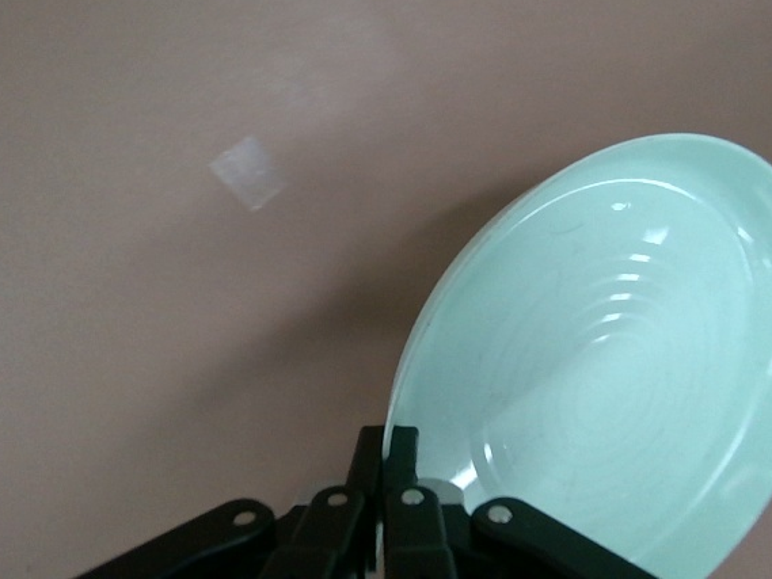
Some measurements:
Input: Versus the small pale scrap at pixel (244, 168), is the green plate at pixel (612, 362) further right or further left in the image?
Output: right
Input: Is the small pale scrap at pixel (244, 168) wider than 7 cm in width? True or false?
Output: false
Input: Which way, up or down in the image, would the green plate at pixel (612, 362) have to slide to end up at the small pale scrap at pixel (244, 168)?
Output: up
